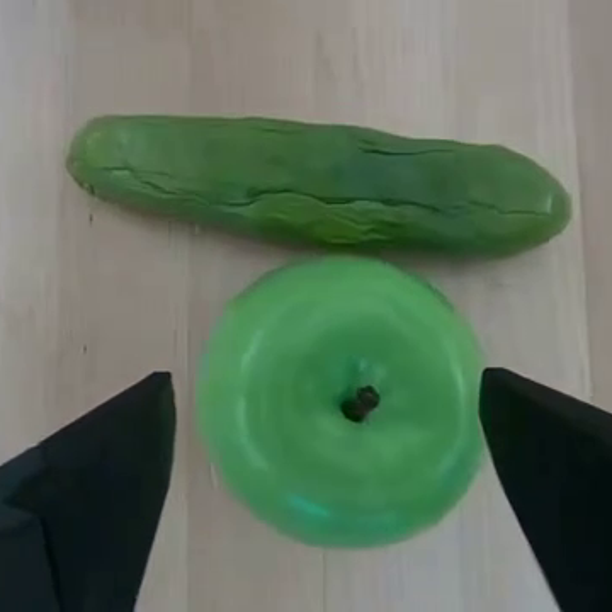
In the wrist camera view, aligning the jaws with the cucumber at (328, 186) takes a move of 0.01 m to the right and 0.03 m up.
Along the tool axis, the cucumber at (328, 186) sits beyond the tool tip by 0.07 m.
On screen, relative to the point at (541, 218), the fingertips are lower.
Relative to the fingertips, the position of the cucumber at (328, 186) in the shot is higher.
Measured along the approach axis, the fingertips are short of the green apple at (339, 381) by 0.02 m.
